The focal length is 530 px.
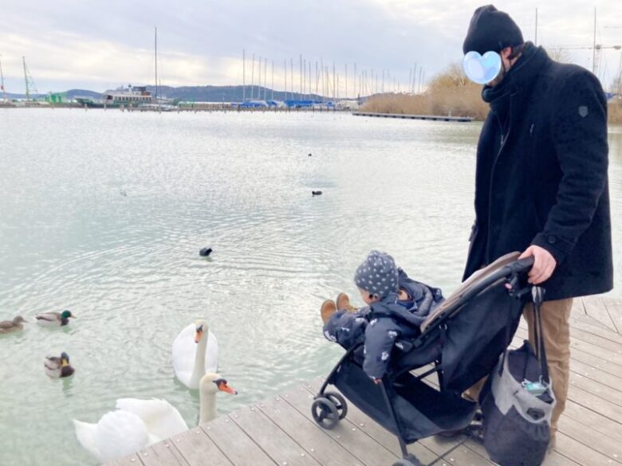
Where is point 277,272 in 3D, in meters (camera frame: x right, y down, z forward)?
(-0.43, 0.51, 6.96)

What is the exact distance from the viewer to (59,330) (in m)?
5.34

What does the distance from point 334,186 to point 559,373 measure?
11663mm

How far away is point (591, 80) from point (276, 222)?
795 centimetres

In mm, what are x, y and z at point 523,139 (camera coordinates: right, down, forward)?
(842, -373, 2107)

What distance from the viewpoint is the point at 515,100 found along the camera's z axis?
209cm

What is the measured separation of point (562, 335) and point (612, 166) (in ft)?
56.5

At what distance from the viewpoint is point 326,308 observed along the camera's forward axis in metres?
2.85

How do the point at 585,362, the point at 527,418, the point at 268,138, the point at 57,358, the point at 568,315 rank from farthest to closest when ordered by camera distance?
the point at 268,138 → the point at 57,358 → the point at 585,362 → the point at 568,315 → the point at 527,418

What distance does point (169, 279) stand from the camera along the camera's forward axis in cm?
669

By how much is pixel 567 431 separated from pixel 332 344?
2633mm

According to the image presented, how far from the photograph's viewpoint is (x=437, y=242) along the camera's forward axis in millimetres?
8383

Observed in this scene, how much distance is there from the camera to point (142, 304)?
5.89 metres

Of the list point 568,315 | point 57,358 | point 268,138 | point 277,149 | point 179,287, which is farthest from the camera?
point 268,138

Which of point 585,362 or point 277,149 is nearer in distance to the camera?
point 585,362

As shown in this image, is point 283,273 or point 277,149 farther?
point 277,149

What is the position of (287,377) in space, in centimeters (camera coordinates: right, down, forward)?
(-20, 122, 448)

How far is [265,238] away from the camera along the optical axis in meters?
8.59

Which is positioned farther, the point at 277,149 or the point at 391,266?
the point at 277,149

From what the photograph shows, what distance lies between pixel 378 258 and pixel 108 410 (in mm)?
2897

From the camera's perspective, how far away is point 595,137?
1904 millimetres

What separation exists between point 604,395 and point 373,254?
1.64 meters

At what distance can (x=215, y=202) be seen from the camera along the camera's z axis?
37.4 feet
